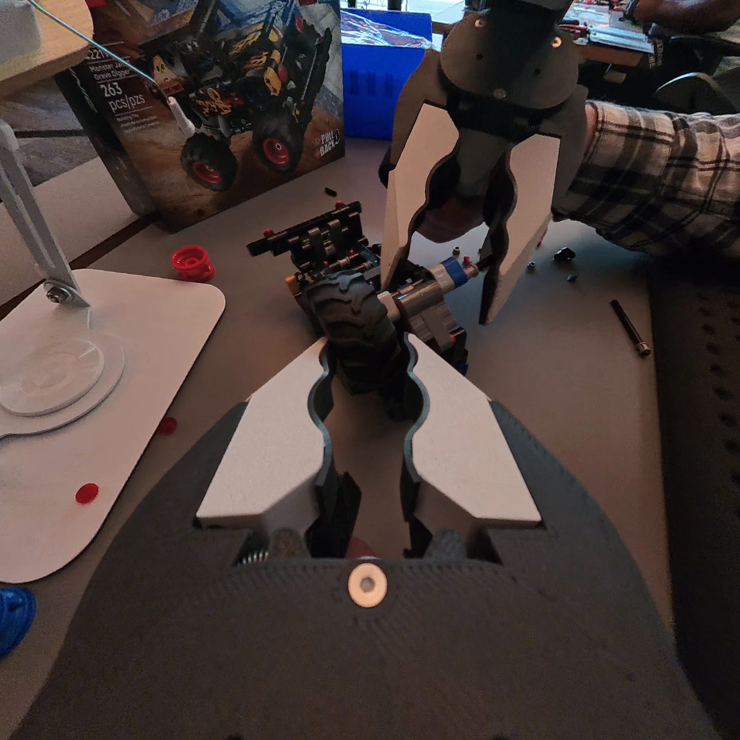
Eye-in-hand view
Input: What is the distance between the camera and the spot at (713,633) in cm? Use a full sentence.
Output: The picture puts the spot at (713,633) at a depth of 14.7 cm.
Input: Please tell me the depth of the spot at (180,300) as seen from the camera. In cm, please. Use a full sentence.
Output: From where the picture was taken, the spot at (180,300) is about 27.1 cm away.
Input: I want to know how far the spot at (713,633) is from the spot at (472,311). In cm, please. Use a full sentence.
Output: In the real scene, the spot at (713,633) and the spot at (472,311) are separated by 23.2 cm, point to point.
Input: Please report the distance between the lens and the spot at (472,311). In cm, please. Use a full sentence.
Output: The spot at (472,311) has a depth from the camera of 27.9 cm.
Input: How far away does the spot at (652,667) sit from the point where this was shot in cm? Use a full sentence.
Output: Along the camera's viewing axis, the spot at (652,667) is 4.4 cm out.
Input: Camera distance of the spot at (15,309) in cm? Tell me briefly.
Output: The depth of the spot at (15,309) is 25.8 cm.
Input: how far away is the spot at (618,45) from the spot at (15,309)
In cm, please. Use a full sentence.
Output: Taking depth into account, the spot at (15,309) and the spot at (618,45) are 166.5 cm apart.
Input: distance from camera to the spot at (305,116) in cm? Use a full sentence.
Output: From where the picture was taken, the spot at (305,116) is about 36.0 cm away.
